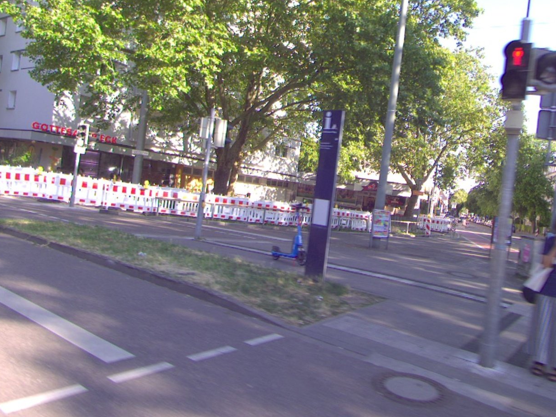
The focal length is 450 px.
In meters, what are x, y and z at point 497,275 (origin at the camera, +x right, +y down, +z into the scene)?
(2.25, 0.66, 4.38)

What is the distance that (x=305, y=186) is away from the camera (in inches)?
2237

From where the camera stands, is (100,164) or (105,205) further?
(100,164)

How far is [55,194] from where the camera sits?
2200cm

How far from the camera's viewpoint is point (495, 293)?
439 cm

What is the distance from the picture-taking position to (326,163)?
746cm

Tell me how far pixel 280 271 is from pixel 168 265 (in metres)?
1.98

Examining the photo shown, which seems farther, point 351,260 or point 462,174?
point 462,174

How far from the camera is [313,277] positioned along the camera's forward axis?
24.6 feet

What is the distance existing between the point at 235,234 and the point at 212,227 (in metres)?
2.43

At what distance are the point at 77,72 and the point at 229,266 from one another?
12.9 meters

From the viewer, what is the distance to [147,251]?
942cm

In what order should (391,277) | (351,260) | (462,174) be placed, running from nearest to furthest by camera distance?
(391,277) < (351,260) < (462,174)

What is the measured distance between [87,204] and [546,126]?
17499 millimetres

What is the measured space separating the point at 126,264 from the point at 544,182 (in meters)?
77.3

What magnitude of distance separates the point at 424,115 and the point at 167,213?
11.5 meters

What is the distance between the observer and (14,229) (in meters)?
10.8

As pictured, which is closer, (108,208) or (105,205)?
(108,208)

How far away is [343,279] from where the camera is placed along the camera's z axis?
8.50 metres

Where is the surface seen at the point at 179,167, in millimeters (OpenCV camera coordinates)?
(-8203, -3362, 39277)

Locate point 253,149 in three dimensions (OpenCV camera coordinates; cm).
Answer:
(-210, -510, 4068)

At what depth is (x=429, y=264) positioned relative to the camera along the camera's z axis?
11564mm

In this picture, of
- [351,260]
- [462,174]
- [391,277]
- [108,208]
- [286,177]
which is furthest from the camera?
[462,174]
